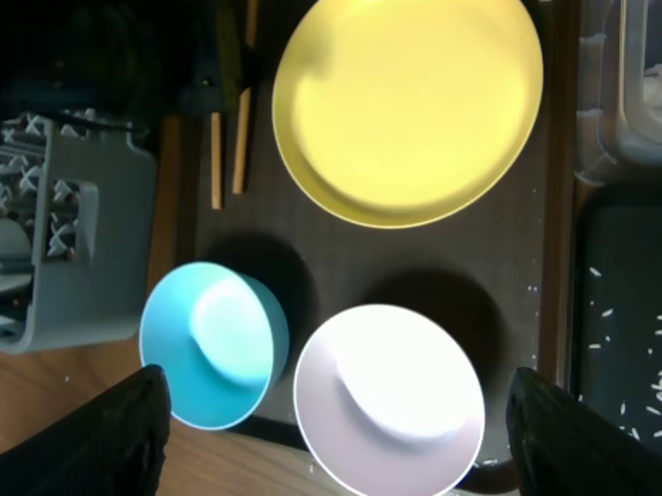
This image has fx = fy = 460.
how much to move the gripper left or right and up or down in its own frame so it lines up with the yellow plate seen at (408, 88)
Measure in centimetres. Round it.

5 cm right and 3 cm up

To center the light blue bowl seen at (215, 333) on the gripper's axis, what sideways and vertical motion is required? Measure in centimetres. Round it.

10 cm left and 16 cm down

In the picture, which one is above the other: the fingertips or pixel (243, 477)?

the fingertips

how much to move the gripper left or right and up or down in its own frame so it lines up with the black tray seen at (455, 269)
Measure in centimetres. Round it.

8 cm right and 8 cm down

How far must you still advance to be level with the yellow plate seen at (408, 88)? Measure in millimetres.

268 mm

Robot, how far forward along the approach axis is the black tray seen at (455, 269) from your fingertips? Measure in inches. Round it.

8 in

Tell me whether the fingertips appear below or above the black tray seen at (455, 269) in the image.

below

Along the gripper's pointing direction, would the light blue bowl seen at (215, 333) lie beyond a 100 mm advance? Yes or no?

yes

